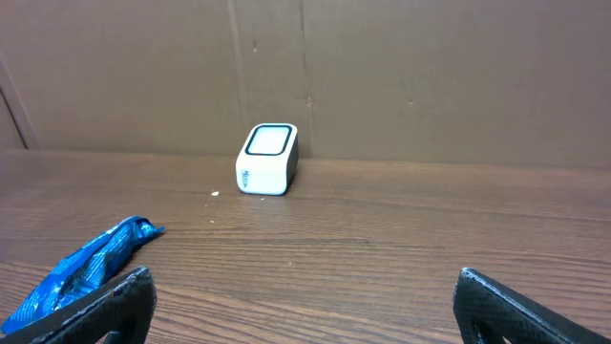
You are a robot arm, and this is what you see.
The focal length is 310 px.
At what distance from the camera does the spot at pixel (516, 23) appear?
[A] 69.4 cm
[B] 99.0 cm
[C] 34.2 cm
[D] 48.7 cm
D

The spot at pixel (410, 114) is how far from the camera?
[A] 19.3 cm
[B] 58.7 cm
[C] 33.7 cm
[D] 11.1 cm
B

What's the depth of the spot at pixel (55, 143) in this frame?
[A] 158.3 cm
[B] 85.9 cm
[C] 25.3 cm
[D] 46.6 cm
B

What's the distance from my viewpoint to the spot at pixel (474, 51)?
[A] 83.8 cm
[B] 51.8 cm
B

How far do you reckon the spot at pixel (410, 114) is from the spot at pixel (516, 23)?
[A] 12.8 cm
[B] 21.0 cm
B

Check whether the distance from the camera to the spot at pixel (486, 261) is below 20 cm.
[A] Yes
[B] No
B

